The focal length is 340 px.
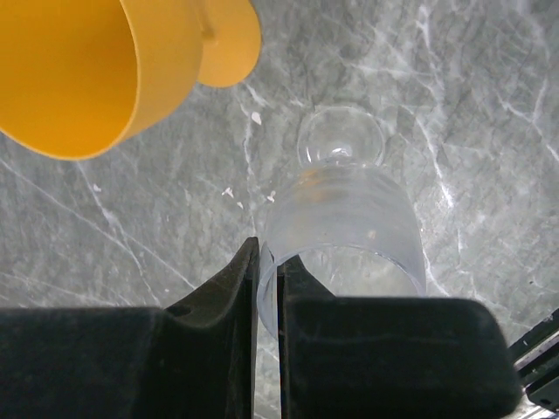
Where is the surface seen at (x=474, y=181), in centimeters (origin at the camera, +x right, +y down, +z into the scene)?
(15.0, -2.1, 27.1)

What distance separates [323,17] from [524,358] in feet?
1.247

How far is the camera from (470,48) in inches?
9.06

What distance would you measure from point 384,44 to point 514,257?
0.693 feet

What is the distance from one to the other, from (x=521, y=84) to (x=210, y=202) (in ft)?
0.877

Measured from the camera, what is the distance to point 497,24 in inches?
8.69

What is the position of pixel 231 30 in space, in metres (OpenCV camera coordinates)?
(-0.041, -0.132, 0.254)

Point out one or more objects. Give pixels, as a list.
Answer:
- orange glass (97,61)
- wine glass (349,223)

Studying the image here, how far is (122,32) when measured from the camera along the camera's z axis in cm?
19.2

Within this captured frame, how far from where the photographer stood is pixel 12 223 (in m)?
0.407

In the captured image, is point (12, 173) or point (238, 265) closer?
point (238, 265)

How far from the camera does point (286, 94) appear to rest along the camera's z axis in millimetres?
270

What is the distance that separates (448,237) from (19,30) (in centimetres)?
31.4

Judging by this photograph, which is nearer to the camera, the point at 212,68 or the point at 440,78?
the point at 440,78

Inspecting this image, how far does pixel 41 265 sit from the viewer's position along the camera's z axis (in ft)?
1.420

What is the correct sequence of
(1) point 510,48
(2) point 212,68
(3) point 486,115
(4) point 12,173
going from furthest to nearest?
(4) point 12,173 → (2) point 212,68 → (3) point 486,115 → (1) point 510,48

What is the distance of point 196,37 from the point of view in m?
0.160

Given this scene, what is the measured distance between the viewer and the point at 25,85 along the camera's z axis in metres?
0.145
